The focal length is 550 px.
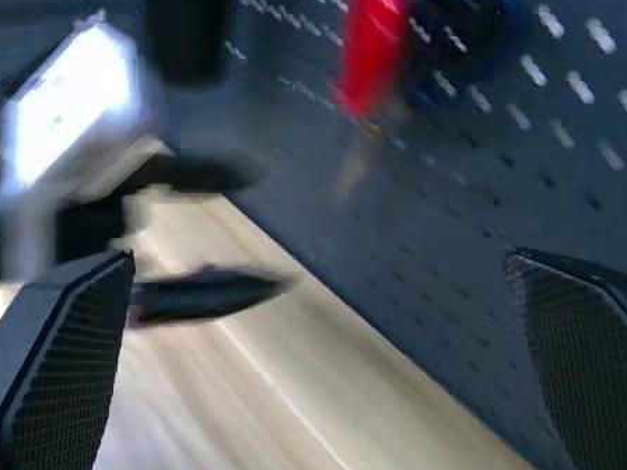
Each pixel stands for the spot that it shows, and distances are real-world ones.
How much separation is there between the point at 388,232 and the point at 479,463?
157 mm

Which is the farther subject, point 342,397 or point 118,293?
point 342,397

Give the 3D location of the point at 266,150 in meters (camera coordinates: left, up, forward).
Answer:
(0.040, 0.072, 0.466)

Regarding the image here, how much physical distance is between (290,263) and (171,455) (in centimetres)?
20.0

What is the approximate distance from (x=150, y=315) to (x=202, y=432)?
6.58 inches

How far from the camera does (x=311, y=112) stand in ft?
1.289

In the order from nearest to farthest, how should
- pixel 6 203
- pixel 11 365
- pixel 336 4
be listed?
pixel 11 365 → pixel 6 203 → pixel 336 4

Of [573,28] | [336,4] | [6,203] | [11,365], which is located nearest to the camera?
[11,365]

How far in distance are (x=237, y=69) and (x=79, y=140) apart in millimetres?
305

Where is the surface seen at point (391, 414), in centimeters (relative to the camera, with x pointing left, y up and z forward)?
(-5.2, -12.2, 38.6)

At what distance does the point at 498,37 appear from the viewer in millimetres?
251

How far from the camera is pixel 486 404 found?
1.225ft

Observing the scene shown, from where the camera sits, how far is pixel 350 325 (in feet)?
1.459

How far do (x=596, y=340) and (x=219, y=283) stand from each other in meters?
0.176

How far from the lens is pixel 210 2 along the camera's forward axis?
335 mm

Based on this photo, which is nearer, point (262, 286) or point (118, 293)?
point (118, 293)

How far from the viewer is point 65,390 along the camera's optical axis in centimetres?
7.0

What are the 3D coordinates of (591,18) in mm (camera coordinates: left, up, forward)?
(-109, 86, 224)

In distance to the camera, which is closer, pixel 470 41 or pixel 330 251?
pixel 470 41

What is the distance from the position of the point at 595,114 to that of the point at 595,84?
1.2 centimetres

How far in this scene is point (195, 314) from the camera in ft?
0.761

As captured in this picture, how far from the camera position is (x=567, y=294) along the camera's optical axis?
0.090 m

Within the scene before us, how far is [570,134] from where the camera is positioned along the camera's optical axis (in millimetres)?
249
